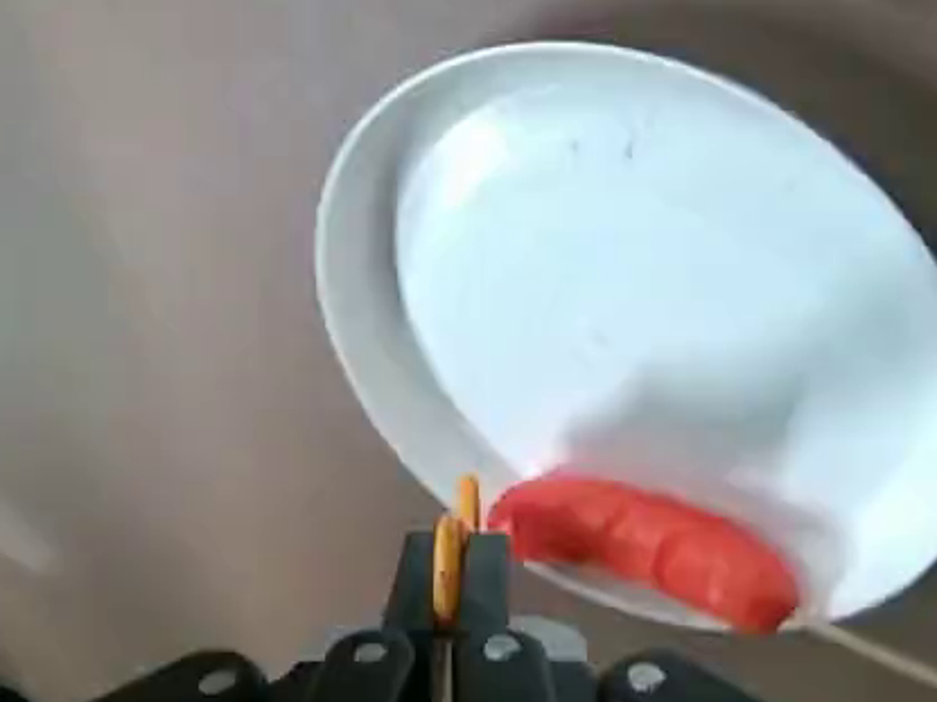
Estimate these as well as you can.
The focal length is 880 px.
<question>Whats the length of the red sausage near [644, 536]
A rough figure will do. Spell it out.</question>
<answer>nine centimetres</answer>
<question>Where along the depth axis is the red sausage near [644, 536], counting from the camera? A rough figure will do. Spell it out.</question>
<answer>twenty-five centimetres</answer>
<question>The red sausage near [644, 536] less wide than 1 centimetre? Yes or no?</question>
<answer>no</answer>
